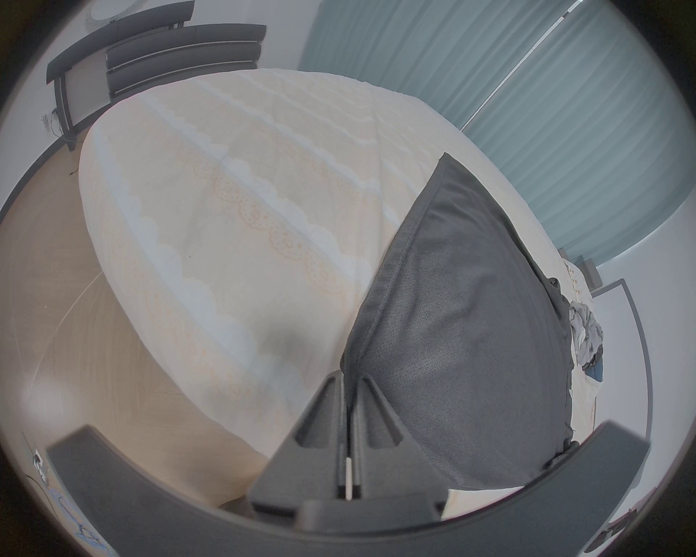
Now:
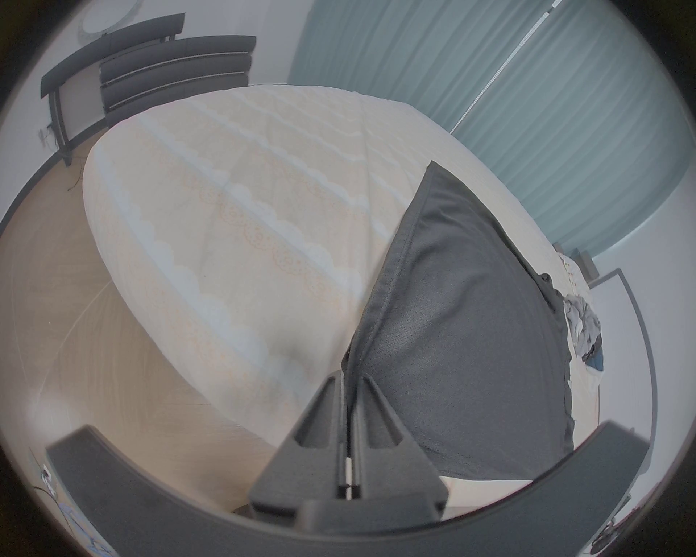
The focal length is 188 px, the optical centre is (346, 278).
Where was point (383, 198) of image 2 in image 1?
[395, 184]
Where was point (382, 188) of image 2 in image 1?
[394, 174]
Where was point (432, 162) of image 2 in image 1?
[445, 154]
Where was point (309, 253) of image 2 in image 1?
[311, 236]
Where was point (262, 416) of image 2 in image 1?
[249, 423]
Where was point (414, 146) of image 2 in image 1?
[426, 138]
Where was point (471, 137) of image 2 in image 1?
[481, 136]
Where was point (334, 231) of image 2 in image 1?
[341, 214]
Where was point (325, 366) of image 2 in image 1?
[326, 364]
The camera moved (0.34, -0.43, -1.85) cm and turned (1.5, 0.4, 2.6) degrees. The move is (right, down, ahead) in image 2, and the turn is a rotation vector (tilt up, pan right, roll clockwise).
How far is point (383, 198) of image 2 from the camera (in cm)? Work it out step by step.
Same point in image 1: (395, 184)
Lens distortion: too large to triangulate
Estimated depth ≈ 20.4 cm
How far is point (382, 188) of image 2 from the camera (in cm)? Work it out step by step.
Same point in image 1: (394, 174)
Lens distortion: too large to triangulate
Estimated depth ≈ 21.4 cm
